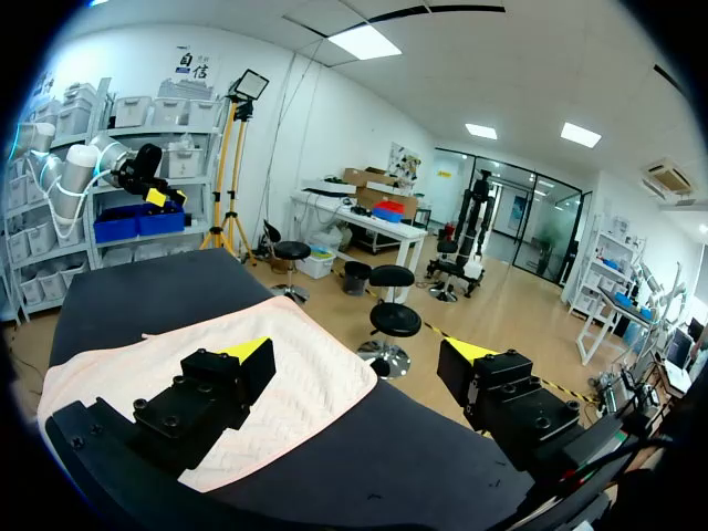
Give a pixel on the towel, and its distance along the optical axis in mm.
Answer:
(298,382), 366 mm

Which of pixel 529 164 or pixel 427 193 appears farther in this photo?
pixel 427 193

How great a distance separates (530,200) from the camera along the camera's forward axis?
302.2 cm

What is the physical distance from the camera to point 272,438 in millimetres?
248

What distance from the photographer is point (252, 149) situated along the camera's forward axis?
1.799 metres

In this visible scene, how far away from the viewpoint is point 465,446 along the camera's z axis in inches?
10.60

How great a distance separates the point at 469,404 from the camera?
0.234 feet

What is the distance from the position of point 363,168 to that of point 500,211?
2.505 meters

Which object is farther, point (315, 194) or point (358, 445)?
point (315, 194)

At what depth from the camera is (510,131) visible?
7.156ft

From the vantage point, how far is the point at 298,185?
232.9 cm

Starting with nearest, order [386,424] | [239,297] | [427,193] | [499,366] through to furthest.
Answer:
[499,366], [386,424], [239,297], [427,193]

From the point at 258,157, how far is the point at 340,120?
1.095 m

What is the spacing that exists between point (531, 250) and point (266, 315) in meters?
4.119

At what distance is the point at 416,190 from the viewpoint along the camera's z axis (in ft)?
13.094

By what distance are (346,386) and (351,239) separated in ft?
8.707

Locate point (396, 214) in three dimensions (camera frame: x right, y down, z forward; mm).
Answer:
(306, -408, 1889)

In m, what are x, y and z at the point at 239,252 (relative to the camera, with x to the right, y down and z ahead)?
(-1.151, -0.101, 2.026)
